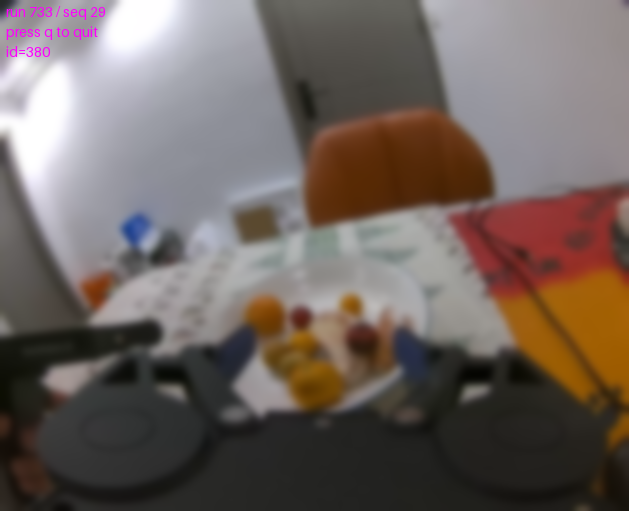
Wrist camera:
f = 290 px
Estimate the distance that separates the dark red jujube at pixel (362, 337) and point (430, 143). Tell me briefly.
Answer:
Looks like 0.623 m.
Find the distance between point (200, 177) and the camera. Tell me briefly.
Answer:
Depth: 1.686 m.
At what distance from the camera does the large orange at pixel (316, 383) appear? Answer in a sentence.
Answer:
Its depth is about 0.195 m.
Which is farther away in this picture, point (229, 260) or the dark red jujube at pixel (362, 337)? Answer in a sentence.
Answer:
Point (229, 260) is further.
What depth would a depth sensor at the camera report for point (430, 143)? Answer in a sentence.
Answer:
That's 0.670 m.
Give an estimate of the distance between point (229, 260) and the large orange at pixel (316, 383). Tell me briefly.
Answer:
0.362 m or so.
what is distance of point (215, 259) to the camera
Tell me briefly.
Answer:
0.532 m or so.
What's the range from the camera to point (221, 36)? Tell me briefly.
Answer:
Somewhere near 1.252 m.
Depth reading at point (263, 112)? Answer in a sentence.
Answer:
It's about 1.492 m away.
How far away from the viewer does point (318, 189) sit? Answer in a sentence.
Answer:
The camera is 0.658 m from point (318, 189).
